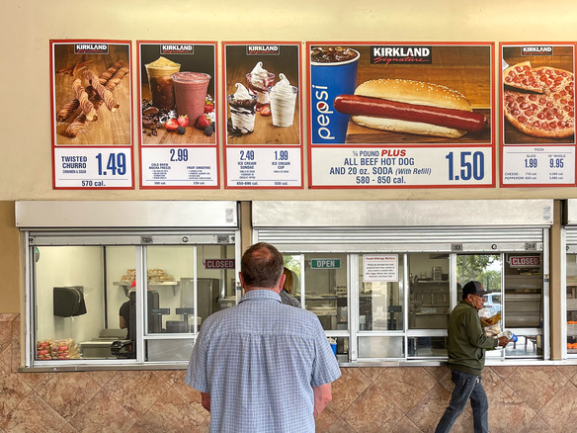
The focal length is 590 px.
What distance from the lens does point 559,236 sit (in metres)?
5.97

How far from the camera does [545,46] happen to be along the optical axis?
236 inches

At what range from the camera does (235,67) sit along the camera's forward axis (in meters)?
6.01

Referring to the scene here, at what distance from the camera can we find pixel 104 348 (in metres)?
6.12

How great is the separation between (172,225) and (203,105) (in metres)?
1.25

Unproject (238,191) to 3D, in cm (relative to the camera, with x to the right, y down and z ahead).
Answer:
(-50, -25, 600)

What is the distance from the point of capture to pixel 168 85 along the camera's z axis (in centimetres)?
601

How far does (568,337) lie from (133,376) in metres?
4.47

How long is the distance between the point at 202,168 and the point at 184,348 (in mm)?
1837

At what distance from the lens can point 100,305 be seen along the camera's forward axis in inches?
243

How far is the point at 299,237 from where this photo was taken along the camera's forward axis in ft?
19.7

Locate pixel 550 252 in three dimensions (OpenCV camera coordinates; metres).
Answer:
(2.70, 0.37, 5.99)

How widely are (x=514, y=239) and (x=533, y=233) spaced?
208mm

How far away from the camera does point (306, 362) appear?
9.34 feet

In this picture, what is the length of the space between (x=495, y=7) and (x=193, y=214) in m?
3.74

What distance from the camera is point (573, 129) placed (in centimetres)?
597

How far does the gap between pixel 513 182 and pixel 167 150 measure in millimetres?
3523

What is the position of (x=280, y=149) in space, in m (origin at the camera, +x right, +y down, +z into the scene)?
(-0.08, -0.67, 6.00)
